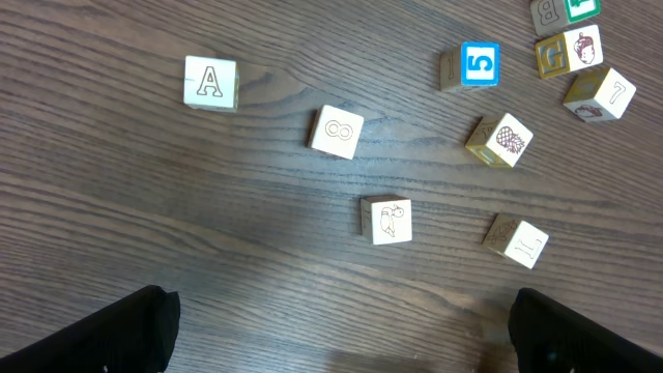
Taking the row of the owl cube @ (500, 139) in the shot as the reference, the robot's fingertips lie below it.
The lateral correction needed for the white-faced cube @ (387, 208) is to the right.
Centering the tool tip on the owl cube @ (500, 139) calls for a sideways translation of 5.0 in right.
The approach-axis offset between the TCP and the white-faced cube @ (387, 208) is 5.4 in.
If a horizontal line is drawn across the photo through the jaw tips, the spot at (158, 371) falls below it.
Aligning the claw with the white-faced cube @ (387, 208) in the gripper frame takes 1.5 in right and 1.8 in down.
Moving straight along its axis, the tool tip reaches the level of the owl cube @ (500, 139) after 6.7 in.
